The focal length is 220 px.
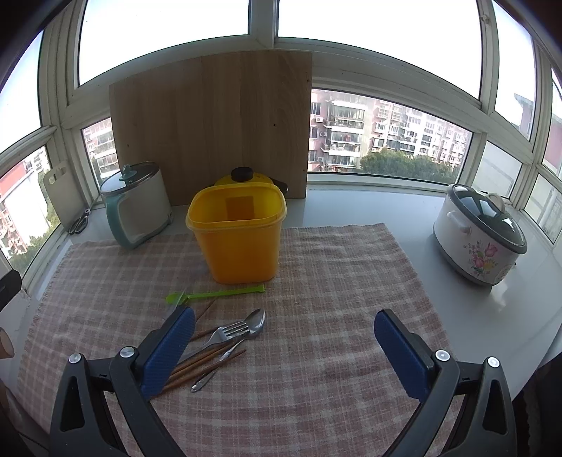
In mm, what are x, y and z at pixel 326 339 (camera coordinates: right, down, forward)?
(65, 143, 300)

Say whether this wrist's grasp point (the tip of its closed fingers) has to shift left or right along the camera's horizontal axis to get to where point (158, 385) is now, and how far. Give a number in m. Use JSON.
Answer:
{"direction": "left", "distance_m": 0.052}

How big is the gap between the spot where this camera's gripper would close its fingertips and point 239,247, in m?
0.19

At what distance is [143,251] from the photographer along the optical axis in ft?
1.40

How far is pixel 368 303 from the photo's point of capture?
13.68 inches

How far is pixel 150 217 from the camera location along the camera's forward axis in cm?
43.6

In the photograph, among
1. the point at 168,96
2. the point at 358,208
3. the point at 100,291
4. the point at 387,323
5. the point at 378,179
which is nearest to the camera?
the point at 387,323

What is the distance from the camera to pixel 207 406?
21.5cm

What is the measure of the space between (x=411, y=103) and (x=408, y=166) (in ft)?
0.84

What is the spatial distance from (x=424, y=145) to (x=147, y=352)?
92.0cm

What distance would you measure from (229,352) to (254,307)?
0.09 metres

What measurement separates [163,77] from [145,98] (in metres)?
0.07

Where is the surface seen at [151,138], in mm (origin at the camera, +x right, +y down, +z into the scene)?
(-352, -283, 450)

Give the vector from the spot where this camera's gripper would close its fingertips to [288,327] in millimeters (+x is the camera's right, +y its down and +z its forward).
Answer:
(8, 91, 187)

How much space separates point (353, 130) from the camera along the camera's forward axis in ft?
1.97

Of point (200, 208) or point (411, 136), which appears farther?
point (411, 136)

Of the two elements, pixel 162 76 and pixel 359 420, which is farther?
pixel 162 76

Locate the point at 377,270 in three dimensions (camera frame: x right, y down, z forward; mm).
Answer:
(189, 53, 405)

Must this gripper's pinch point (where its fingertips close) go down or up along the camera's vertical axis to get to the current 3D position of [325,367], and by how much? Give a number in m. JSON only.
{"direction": "down", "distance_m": 0.136}

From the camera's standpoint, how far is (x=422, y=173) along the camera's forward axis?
2.333 ft

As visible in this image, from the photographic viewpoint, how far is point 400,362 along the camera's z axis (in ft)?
0.24

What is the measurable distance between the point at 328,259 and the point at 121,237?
448 millimetres

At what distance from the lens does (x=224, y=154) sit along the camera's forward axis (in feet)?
1.68

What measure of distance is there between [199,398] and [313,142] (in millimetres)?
699

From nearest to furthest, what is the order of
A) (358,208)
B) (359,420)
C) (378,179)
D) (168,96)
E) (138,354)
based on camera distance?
1. (138,354)
2. (359,420)
3. (168,96)
4. (358,208)
5. (378,179)

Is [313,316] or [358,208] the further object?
[358,208]

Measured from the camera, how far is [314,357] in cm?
27.9
